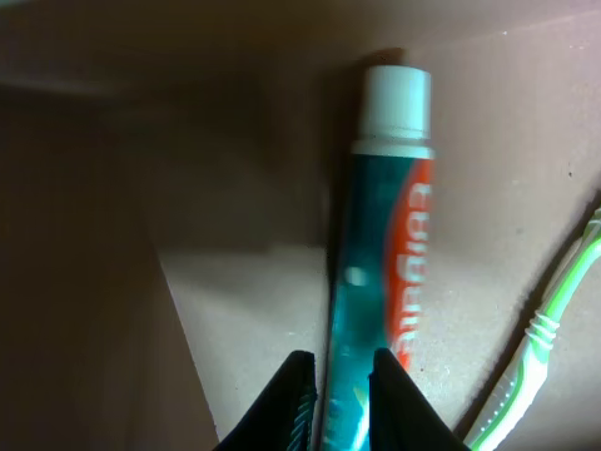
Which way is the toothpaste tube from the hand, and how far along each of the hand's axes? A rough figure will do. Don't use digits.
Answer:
Right one centimetre / up two centimetres / forward two centimetres
